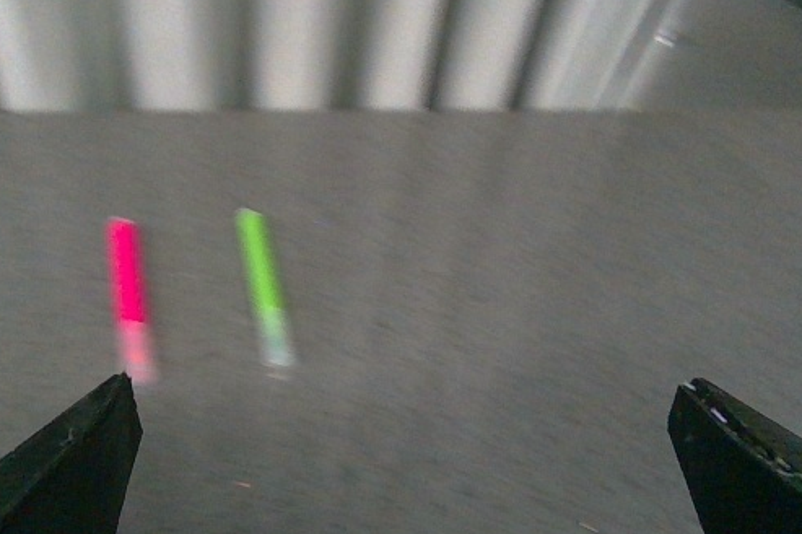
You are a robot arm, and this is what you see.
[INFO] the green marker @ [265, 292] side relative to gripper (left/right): left
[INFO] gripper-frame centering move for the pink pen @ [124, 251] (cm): 15 left; 15 down
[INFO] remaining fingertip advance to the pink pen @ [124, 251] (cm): 30
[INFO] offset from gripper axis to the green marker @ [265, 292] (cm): 6 left; 16 down
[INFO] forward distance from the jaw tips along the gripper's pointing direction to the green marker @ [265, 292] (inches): 11
